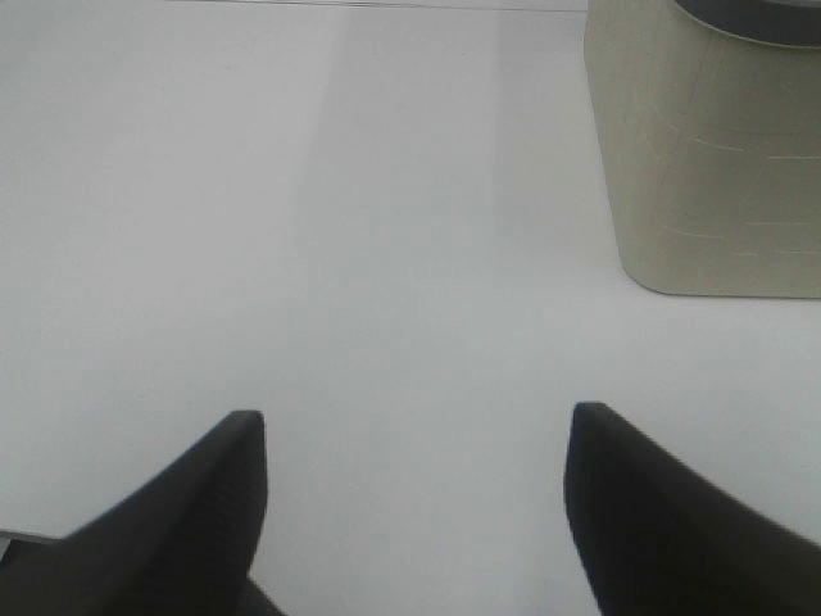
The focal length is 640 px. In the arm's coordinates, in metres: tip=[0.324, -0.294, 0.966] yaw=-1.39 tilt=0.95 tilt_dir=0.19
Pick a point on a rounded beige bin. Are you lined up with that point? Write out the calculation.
Rounded beige bin: at (706, 154)
Spot straight below the gripper: below the picture
Offset right in the picture ≈ 0.151 m
Offset up in the picture ≈ 0.194 m
Picture right, in the arm's axes = (cos(yaw), sin(yaw)) = (cos(-1.39), sin(-1.39)) = (0.180, -0.984)
Picture up, in the arm's axes = (-sin(yaw), cos(yaw)) = (0.984, 0.180)
Move = offset right * picture right + offset up * picture up = 0.151 * (0.180, -0.984) + 0.194 * (0.984, 0.180) = (0.218, -0.114) m
New position = tip + move = (0.324, -0.294) + (0.218, -0.114) = (0.542, -0.408) m
Length of the move = sqrt(0.218^2 + (-0.114)^2) = 0.246 m
Lined up (within 0.02 m)? 0.246 >= 0.02, so no
